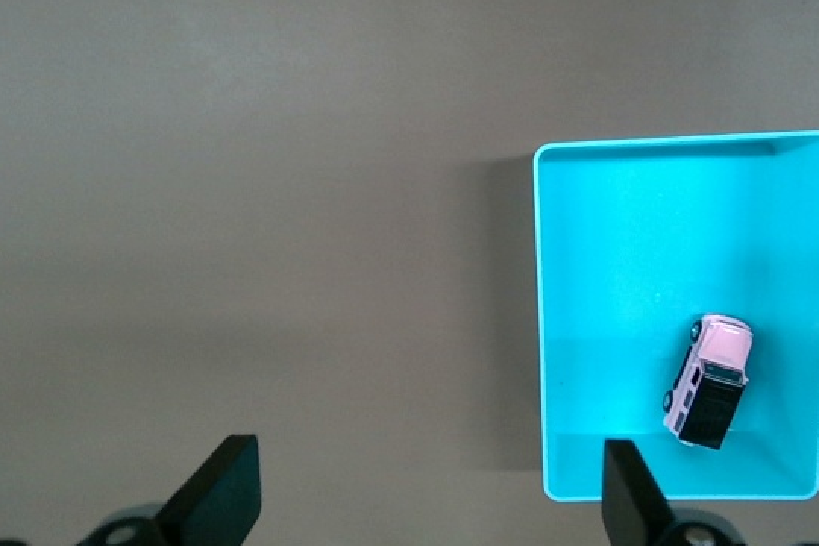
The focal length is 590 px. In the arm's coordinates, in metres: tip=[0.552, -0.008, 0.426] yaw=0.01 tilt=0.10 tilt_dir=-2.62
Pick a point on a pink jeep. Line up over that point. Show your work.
Pink jeep: pixel (702, 399)
Going straight down, the gripper lands at: (496, 229)
Offset right in the image ≈ 0.193 m
Offset up in the image ≈ -0.154 m
Image right, in the arm's axes = (cos(yaw), sin(yaw)) = (cos(0.01), sin(0.01)) = (1.000, 0.010)
Image up, in the arm's axes = (-sin(yaw), cos(yaw)) = (-0.010, 1.000)
Move = offset right × image right + offset up × image up = 0.193 × (1.000, 0.010) + (-0.154) × (-0.010, 1.000) = (0.195, -0.152) m
Goal = tip + move = (0.552, -0.008) + (0.195, -0.152) = (0.747, -0.160) m
Length of the move = √(0.195² + (-0.152)²) = 0.247 m
Lined up already (within 0.02 m)? 0.247 ≥ 0.02, so no
